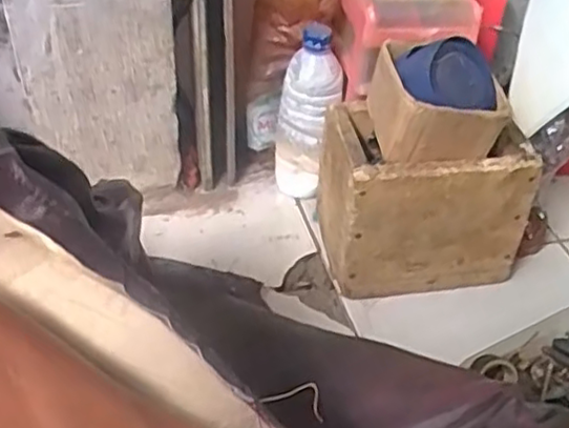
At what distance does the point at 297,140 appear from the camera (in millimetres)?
852

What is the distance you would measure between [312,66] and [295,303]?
0.860 ft

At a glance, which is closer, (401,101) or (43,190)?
(43,190)

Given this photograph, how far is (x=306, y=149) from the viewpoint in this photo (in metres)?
0.853

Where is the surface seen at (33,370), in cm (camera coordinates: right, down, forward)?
(-10.9, 6.8, 30.7)

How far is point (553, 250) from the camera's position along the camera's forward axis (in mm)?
845

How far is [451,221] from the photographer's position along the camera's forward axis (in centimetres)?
71.3

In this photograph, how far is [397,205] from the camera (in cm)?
68.4

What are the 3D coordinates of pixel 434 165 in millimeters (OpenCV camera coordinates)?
(148, -48, 682)

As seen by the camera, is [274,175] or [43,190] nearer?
[43,190]

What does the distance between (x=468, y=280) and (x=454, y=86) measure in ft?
0.763

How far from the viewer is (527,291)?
79.3 cm

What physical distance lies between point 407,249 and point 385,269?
33 millimetres

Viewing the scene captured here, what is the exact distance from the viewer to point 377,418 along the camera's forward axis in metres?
0.514

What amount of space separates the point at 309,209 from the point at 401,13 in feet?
0.882

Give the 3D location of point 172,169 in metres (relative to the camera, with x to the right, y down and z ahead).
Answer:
(-0.135, -0.053, 0.849)

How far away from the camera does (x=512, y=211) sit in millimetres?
717

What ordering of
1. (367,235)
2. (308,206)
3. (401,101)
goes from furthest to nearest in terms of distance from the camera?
(308,206) > (367,235) > (401,101)

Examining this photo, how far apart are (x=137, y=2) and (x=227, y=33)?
0.391 ft

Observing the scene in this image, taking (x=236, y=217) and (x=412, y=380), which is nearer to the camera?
(x=412, y=380)

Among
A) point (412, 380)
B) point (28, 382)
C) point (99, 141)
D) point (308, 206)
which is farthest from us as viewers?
point (308, 206)

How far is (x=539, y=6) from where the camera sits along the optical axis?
0.777m

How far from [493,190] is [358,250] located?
0.150 metres
